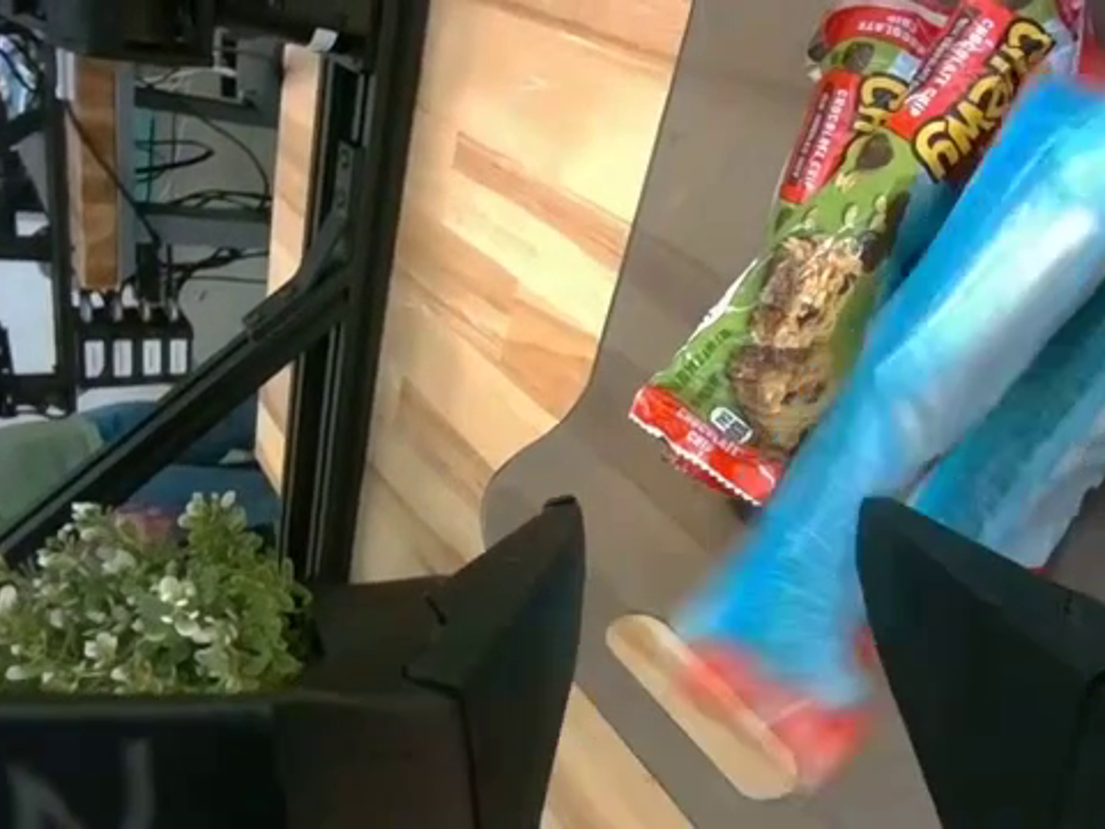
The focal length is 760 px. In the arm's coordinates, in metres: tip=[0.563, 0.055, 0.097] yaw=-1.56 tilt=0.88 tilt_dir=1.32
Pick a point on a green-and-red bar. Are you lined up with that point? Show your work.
Green-and-red bar: at (797, 323)
Going straight down, the gripper lands at: (957, 469)
Offset right in the image ≈ -0.033 m
Offset up in the image ≈ 0.027 m
Image right, in the arm's axes = (cos(yaw), sin(yaw)) = (cos(-1.56), sin(-1.56)) = (0.011, -1.000)
Image up, in the arm's axes = (-sin(yaw), cos(yaw)) = (1.000, 0.011)
Move = offset right × image right + offset up × image up = -0.033 × (0.011, -1.000) + 0.027 × (1.000, 0.011) = (0.027, 0.033) m
Target = tip + move = (0.563, 0.055) + (0.027, 0.033) = (0.590, 0.088) m
Length of the move = √(0.027² + 0.033²) = 0.043 m
Lined up (within 0.02 m)? 0.043 ≥ 0.02, so no
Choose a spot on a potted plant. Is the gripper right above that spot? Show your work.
Potted plant: at (120, 586)
Going straight down, the gripper lands at: (957, 469)
Offset right in the image ≈ -0.232 m
Offset up in the image ≈ -0.067 m
Image right, in the arm's axes = (cos(yaw), sin(yaw)) = (cos(-1.56), sin(-1.56)) = (0.011, -1.000)
Image up, in the arm's axes = (-sin(yaw), cos(yaw)) = (1.000, 0.011)
Move = offset right × image right + offset up × image up = -0.232 × (0.011, -1.000) + (-0.067) × (1.000, 0.011) = (-0.070, 0.231) m
Target = tip + move = (0.563, 0.055) + (-0.070, 0.231) = (0.493, 0.286) m
Length of the move = √((-0.070)² + 0.231²) = 0.241 m
Lined up (within 0.02 m)? 0.241 ≥ 0.02, so no
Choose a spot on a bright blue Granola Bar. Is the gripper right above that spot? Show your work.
Bright blue Granola Bar: at (972, 367)
Going straight down, the gripper lands at: (957, 469)
Offset right in the image ≈ 0.004 m
Offset up in the image ≈ 0.021 m
Image right, in the arm's axes = (cos(yaw), sin(yaw)) = (cos(-1.56), sin(-1.56)) = (0.011, -1.000)
Image up, in the arm's axes = (-sin(yaw), cos(yaw)) = (1.000, 0.011)
Move = offset right × image right + offset up × image up = 0.004 × (0.011, -1.000) + 0.021 × (1.000, 0.011) = (0.021, -0.004) m
Target = tip + move = (0.563, 0.055) + (0.021, -0.004) = (0.584, 0.051) m
Length of the move = √(0.021² + (-0.004)²) = 0.021 m
Lined up (within 0.02 m)? 0.021 ≥ 0.02, so no
